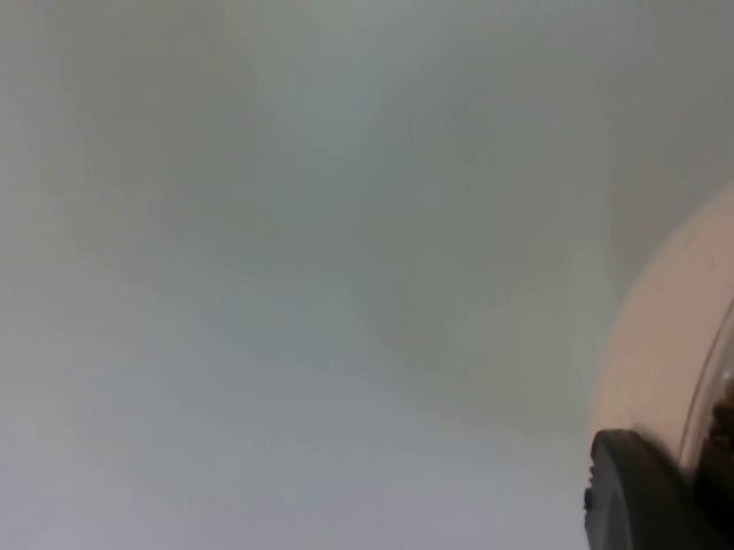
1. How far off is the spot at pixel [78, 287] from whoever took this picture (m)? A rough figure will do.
Roughly 0.22 m.
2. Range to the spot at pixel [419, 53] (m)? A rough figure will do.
0.22 m, roughly.
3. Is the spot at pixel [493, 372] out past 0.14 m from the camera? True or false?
true
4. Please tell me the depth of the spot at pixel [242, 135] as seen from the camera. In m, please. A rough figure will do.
Close to 0.22 m.
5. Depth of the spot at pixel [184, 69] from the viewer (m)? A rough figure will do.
The spot at pixel [184, 69] sits about 0.22 m away.
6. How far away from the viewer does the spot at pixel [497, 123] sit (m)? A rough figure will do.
Approximately 0.23 m.
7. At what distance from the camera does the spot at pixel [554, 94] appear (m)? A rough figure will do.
Its depth is about 0.23 m.
